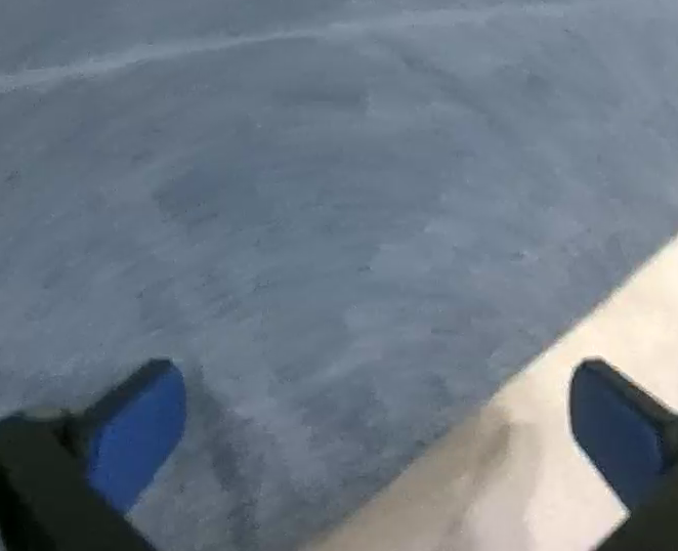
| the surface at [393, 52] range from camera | 19.7 cm |
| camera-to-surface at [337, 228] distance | 18.3 cm |
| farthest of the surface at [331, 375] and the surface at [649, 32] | the surface at [649, 32] |
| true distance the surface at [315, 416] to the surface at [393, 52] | 9.8 cm |
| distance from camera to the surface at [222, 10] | 20.8 cm |
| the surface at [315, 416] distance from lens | 16.4 cm |
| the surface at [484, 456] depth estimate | 16.9 cm |
